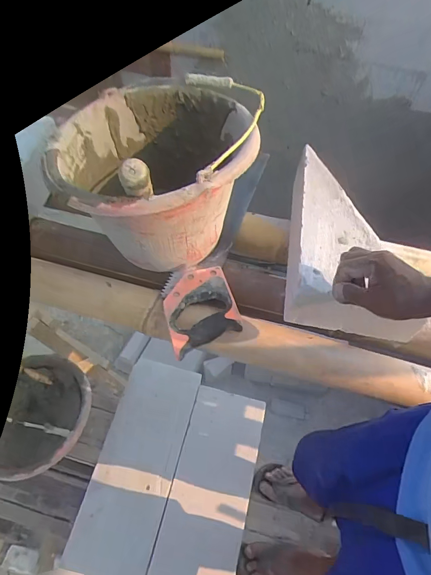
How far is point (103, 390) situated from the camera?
1784 mm

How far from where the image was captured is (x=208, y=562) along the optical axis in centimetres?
88.8

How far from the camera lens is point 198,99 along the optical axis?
0.617 m

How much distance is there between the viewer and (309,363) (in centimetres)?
57.7

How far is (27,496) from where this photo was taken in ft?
3.331

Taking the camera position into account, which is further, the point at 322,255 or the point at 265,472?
the point at 265,472

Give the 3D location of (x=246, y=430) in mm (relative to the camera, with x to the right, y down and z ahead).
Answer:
(87, 399, 1049)

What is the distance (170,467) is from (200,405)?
174 mm

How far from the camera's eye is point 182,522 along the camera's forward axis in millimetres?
922

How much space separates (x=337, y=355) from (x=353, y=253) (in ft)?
0.642

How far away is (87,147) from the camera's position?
60.0 centimetres

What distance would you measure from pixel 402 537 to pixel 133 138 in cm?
66.4

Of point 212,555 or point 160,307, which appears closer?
point 160,307

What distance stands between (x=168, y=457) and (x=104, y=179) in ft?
2.421

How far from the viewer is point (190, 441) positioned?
103.0 cm

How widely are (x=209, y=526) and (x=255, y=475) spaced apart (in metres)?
0.174

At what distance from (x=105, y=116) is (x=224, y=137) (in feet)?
0.632

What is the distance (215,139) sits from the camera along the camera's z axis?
61.7 centimetres

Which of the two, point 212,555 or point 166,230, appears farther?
point 212,555

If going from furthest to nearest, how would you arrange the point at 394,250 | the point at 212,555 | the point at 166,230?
the point at 212,555 → the point at 394,250 → the point at 166,230

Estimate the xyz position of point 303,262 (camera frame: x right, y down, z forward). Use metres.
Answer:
(0.129, -0.036, 0.550)

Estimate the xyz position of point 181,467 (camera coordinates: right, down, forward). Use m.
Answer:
(-0.091, 0.479, 1.006)

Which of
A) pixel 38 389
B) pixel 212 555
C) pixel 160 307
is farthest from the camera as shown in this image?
pixel 38 389
